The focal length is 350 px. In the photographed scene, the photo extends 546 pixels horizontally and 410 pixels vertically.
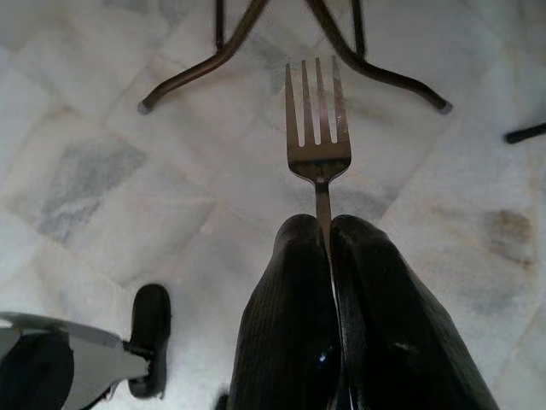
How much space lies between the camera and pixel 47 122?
729 millimetres

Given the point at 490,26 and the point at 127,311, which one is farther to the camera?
the point at 490,26

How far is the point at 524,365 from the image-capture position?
23.60 inches

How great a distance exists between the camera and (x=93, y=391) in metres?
0.387

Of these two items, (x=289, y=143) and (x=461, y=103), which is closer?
(x=289, y=143)

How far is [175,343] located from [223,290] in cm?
12.6

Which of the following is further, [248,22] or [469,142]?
[469,142]

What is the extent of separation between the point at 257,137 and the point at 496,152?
0.476 m

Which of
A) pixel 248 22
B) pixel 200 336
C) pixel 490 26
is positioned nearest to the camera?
pixel 248 22

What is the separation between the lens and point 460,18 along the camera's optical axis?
0.807 metres

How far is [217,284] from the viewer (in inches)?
25.24

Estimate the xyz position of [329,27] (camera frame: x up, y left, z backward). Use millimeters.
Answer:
(239, -78, -472)

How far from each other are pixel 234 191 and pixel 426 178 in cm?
37.6

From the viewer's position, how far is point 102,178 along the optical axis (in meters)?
0.692

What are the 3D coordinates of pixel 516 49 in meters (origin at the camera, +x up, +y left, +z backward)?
(0.343, -0.550, -0.774)

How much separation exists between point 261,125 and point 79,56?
0.467 metres

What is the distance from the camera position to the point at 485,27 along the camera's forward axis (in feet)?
2.624

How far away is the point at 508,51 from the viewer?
2.529 feet

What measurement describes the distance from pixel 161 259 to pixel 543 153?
30.45 inches

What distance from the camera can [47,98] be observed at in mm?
751

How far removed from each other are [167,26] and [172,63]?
4.21 inches

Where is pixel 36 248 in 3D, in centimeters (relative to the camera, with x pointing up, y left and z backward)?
(-9.0, 46.1, -66.8)

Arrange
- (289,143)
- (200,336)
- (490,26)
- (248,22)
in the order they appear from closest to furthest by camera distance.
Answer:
(289,143) < (248,22) < (200,336) < (490,26)
